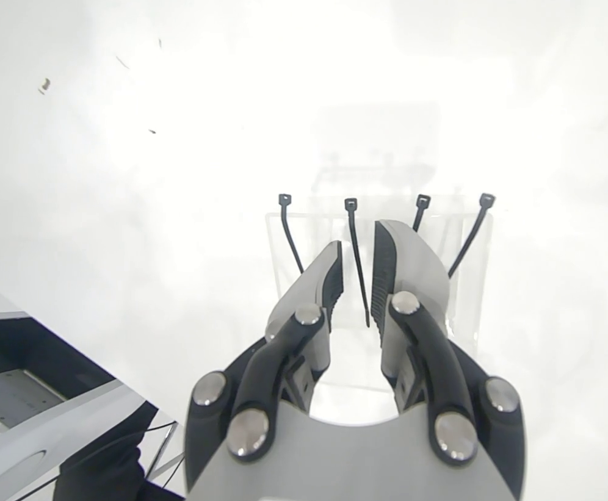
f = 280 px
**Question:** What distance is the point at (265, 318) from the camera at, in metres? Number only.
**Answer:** 0.203

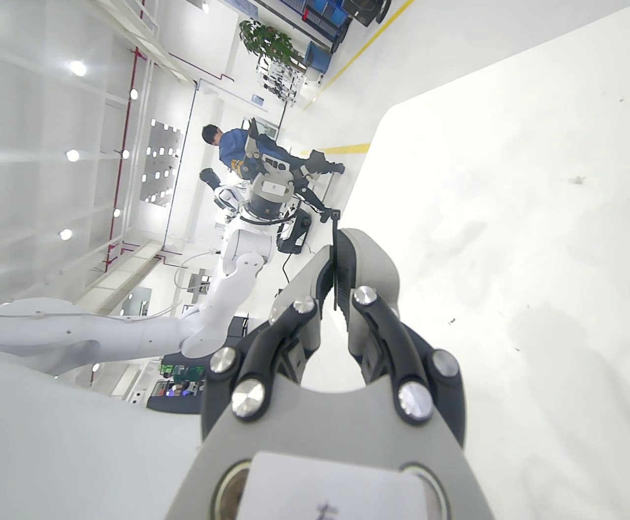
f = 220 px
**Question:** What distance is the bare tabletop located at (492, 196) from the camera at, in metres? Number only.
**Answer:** 0.300

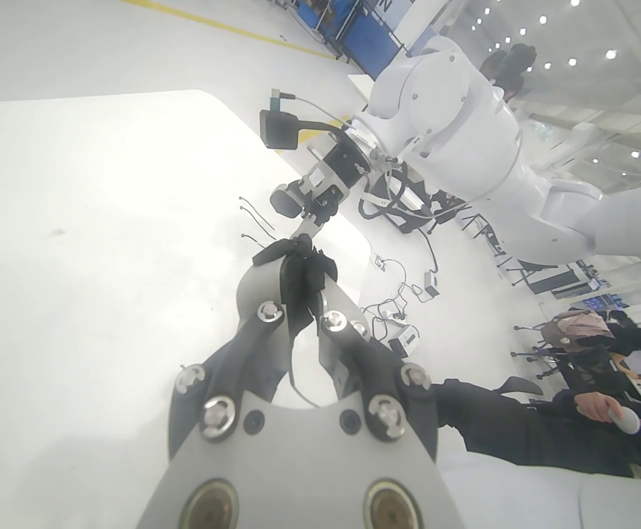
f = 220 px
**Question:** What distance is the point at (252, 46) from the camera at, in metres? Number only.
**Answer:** 2.623

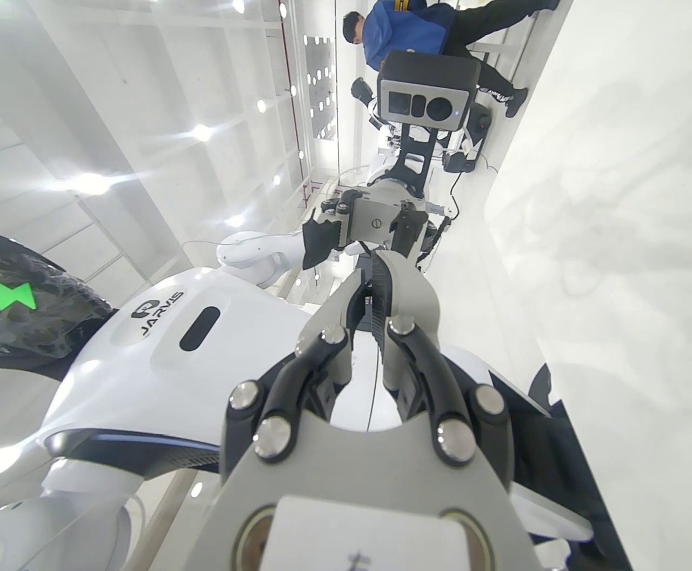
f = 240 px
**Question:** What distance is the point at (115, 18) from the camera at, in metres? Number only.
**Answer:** 2.630

